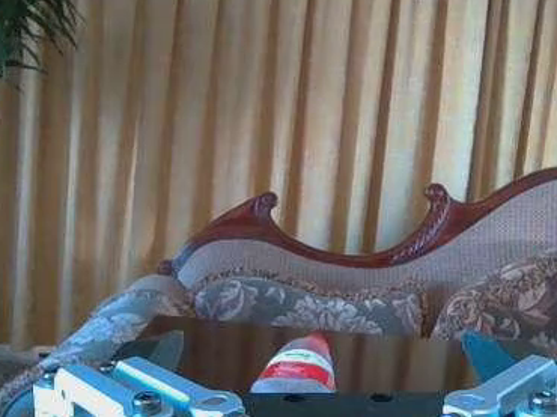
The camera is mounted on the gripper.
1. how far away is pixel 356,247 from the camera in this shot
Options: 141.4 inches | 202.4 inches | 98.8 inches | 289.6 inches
98.8 inches
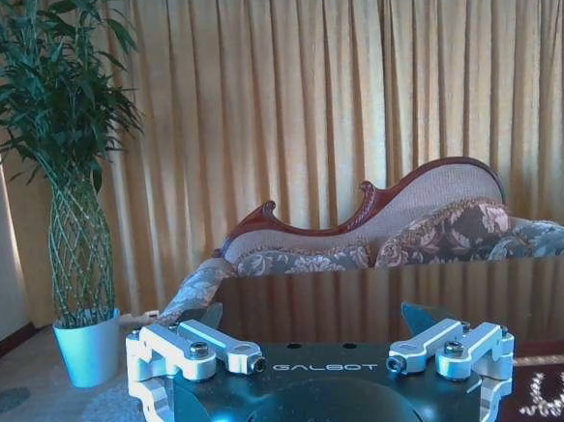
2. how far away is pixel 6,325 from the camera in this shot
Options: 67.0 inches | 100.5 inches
100.5 inches
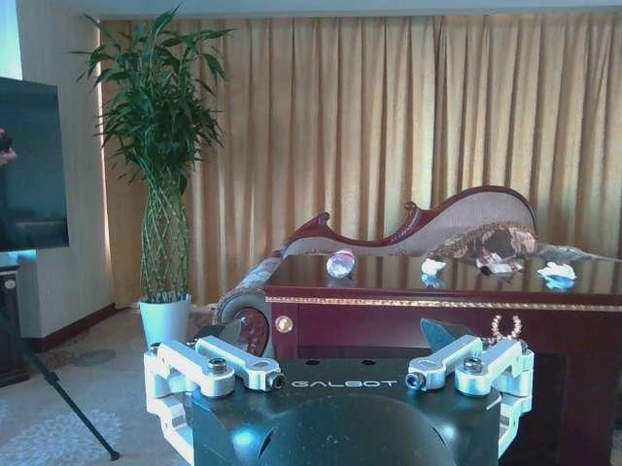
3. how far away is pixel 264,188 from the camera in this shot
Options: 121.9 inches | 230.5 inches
121.9 inches
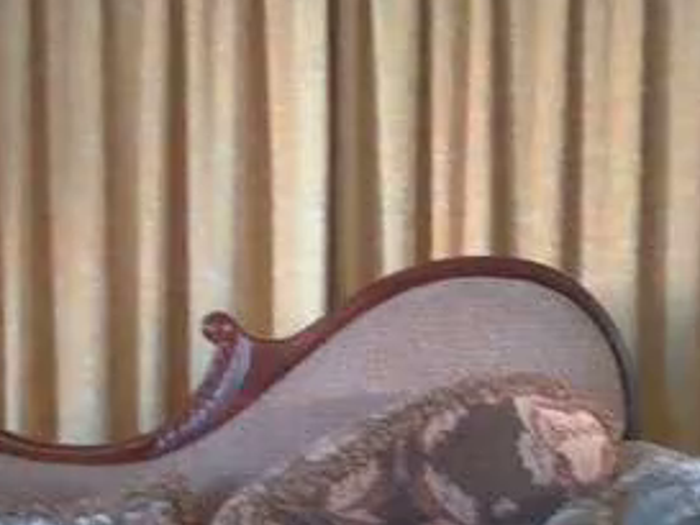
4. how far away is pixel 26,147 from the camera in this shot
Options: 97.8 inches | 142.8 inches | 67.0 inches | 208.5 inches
97.8 inches
